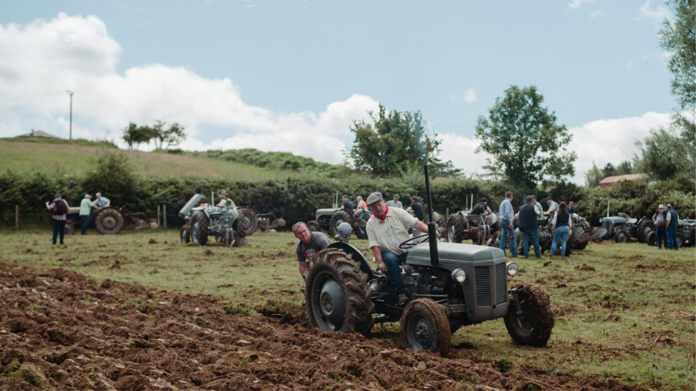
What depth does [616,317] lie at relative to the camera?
731 cm

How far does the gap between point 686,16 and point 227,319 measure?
28385 mm

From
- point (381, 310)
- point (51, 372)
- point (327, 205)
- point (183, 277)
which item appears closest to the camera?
point (51, 372)

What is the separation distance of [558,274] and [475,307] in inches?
263

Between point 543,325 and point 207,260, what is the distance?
10.3m

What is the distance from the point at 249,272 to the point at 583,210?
23.3 metres

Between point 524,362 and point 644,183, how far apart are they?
98.1ft

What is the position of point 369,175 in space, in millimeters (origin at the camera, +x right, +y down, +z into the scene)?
(1576, -1522, 43406)

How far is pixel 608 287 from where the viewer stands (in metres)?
9.83

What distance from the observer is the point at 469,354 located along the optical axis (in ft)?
18.4

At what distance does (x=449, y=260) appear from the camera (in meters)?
5.74

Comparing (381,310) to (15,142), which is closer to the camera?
(381,310)

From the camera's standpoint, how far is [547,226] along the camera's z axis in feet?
54.6

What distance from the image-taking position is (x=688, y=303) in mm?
8250

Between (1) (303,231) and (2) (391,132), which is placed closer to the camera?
(1) (303,231)

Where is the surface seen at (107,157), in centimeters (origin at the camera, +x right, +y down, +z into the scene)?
(-1157, -182, 2805)

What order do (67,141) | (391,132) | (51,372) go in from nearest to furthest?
(51,372) → (391,132) → (67,141)

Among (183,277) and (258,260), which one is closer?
(183,277)

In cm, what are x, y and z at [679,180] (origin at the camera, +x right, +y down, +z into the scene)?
(1684, -76, 2964)

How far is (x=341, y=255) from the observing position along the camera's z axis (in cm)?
631

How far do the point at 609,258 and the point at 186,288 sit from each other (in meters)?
10.7

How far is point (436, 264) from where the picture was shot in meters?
5.74

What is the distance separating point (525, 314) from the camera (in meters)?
6.02
